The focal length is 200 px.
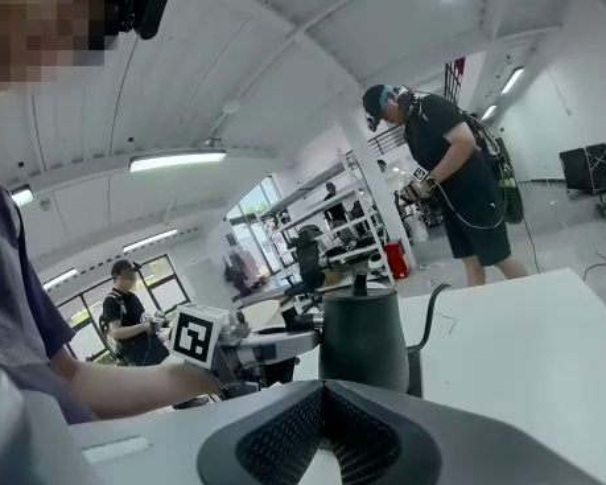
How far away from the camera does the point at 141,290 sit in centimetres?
410.0

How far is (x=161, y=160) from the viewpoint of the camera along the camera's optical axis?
1.874 m

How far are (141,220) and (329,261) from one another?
3.500 m

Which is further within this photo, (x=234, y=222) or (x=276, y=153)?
(x=234, y=222)

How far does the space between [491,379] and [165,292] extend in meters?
5.748

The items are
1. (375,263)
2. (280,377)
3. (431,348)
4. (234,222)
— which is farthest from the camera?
(234,222)

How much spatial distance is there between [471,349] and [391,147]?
8.209 m

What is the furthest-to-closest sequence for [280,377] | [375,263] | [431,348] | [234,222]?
[234,222]
[375,263]
[431,348]
[280,377]

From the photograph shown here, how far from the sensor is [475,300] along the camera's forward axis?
356mm

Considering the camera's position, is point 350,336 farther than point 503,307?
No

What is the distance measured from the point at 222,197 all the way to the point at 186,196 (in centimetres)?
99.4

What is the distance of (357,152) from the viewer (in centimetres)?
289.0

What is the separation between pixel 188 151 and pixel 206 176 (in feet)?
4.450

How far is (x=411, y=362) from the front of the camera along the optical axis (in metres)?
0.265

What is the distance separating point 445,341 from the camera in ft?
0.968

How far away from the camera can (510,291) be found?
1.015ft

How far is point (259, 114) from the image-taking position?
2.525 meters

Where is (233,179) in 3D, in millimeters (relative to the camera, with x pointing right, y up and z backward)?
(-1396, 1284, -3954)

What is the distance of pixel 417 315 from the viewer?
16.80 inches

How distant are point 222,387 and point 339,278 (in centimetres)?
303.9

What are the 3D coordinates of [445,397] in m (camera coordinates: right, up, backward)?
(0.204, -0.216, -0.190)

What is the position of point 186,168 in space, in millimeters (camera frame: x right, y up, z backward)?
(-1741, 1148, -2828)

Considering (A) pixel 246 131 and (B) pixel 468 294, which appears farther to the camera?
(A) pixel 246 131
